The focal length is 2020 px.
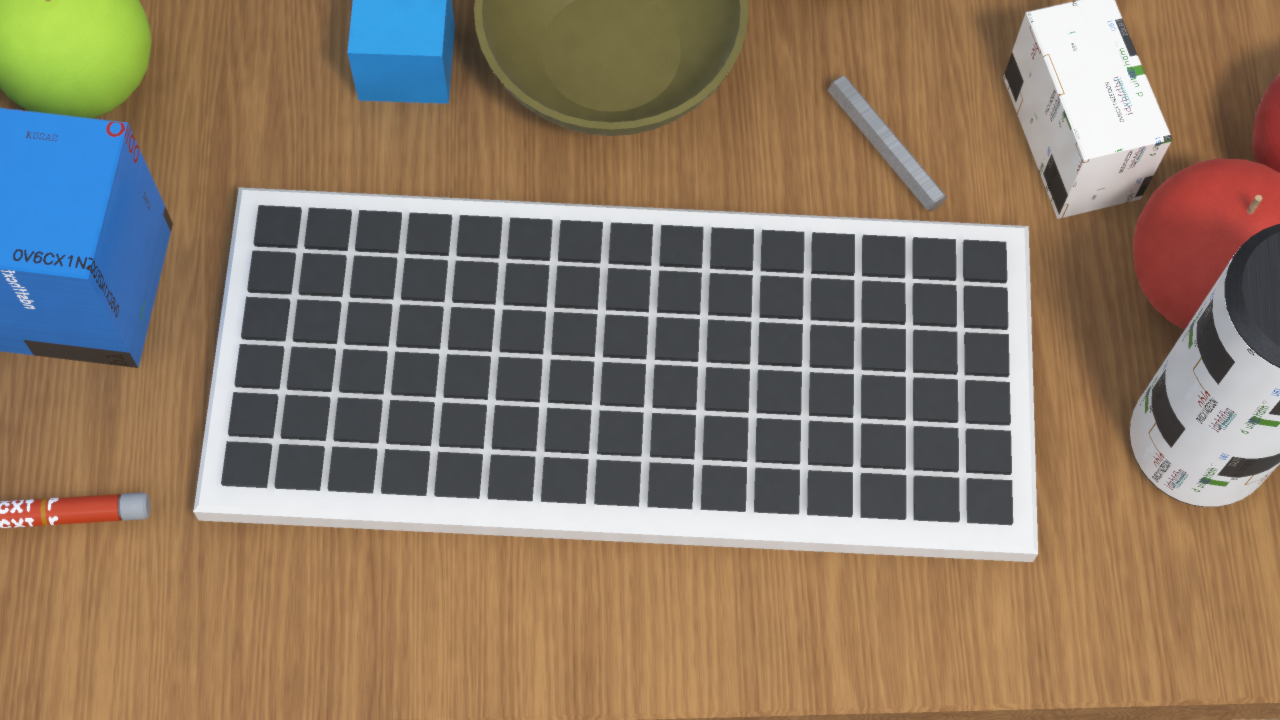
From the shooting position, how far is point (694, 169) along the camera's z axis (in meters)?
0.789

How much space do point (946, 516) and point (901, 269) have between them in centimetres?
9.7

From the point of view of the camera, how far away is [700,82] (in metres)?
0.788

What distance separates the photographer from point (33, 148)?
698 millimetres

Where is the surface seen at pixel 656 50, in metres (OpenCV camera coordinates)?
(0.007, -0.123, 0.805)

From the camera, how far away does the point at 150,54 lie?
31.73 inches

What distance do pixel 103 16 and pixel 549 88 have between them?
171mm

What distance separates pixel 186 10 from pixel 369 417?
0.201 meters

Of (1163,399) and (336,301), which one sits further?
(336,301)

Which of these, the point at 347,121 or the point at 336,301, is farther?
the point at 347,121

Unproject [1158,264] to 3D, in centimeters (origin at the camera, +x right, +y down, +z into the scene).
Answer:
(18.7, -3.4, 72.9)

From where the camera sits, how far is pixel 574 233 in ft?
2.491

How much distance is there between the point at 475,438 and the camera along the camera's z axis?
727 millimetres

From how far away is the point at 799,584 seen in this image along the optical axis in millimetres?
725

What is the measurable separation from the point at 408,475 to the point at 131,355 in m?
0.114

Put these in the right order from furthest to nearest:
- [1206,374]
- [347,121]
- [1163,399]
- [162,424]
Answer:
[347,121] → [162,424] → [1163,399] → [1206,374]

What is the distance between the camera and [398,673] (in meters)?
0.711
